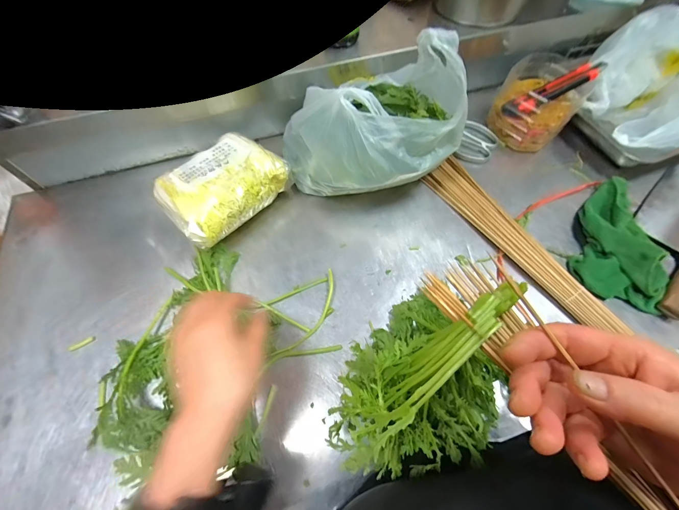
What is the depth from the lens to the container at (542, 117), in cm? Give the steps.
Opposite edges: (587, 59), (512, 149)
Physical size across the line of sight ≈ 22.3 cm
Size in pixels = sqrt((587 - 512)^2 + (149 - 59)^2) = 117 px
Focal length ≈ 300 px
Distance from the camera = focal length * physical size / size in pixels = 300 * 22.3 / 117 = 57.2 cm
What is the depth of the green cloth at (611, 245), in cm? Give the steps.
Opposite edges: (617, 176), (617, 299)
Physical size across the line of sight ≈ 18.8 cm
Size in pixels = 299 - 176 = 123 px
Distance from the camera = focal length * physical size / size in pixels = 300 * 18.8 / 123 = 45.9 cm
